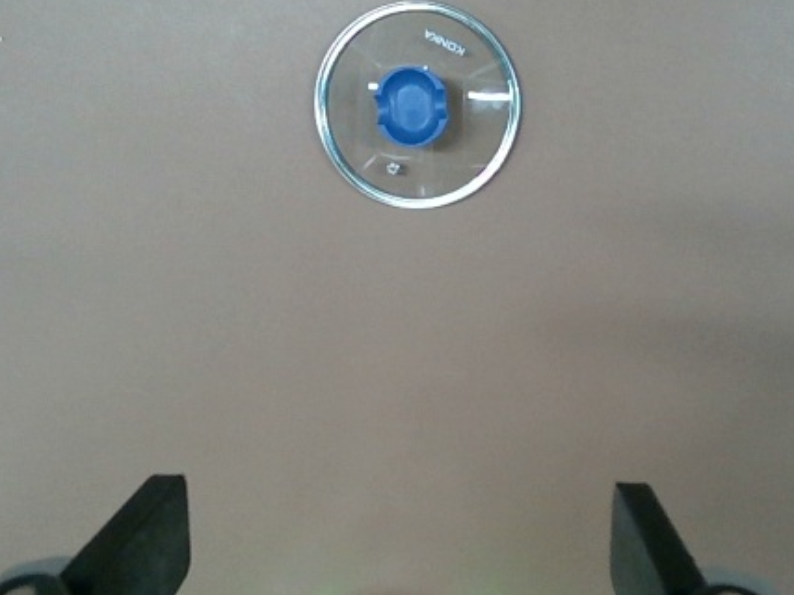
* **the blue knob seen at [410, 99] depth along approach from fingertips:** 0.405 m
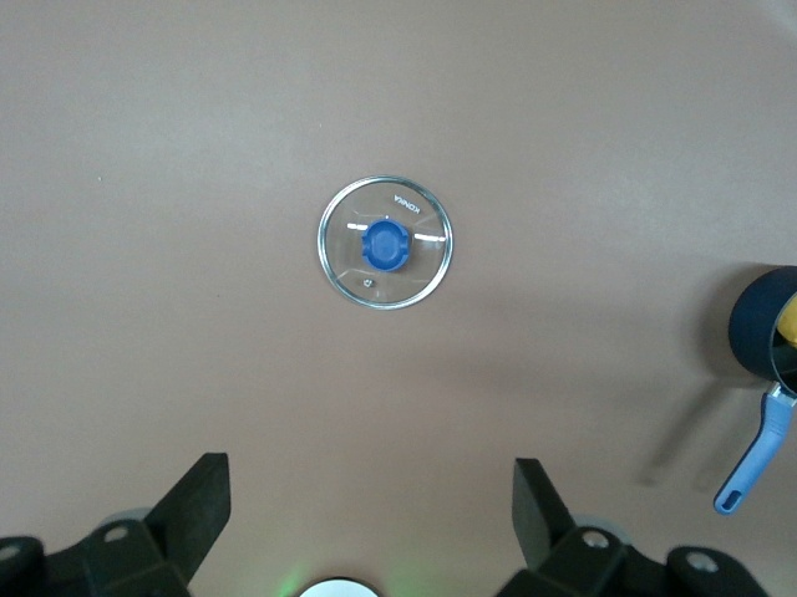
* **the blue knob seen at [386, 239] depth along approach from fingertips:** 0.417 m
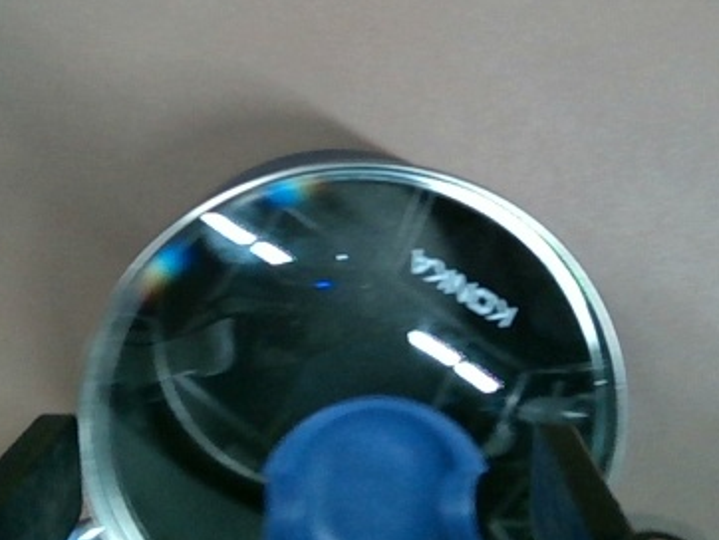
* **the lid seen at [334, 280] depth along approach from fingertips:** 0.073 m
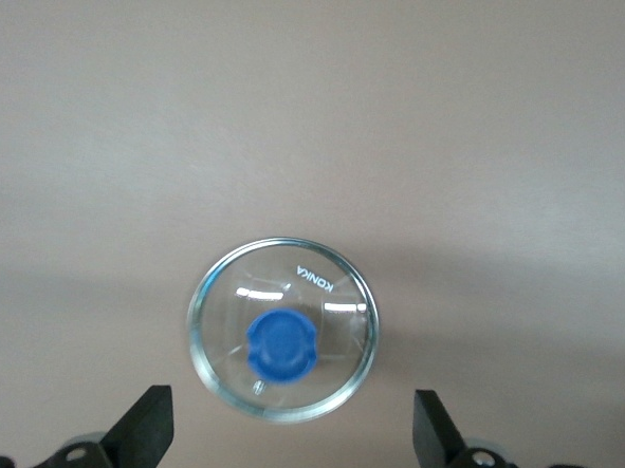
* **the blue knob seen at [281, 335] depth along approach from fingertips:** 0.160 m
